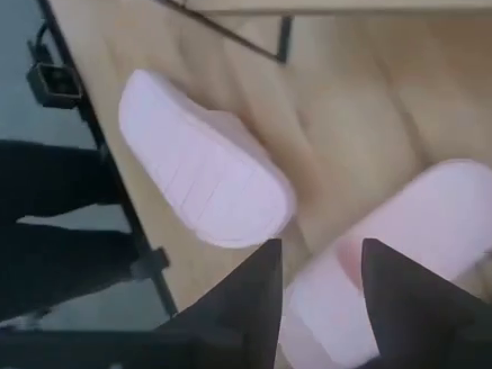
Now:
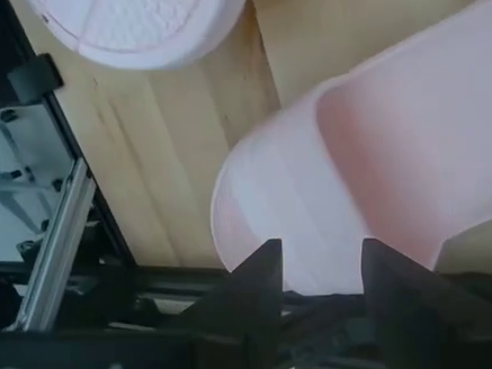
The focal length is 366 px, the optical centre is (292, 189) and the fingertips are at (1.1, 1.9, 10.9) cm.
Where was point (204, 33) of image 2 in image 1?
[273, 230]
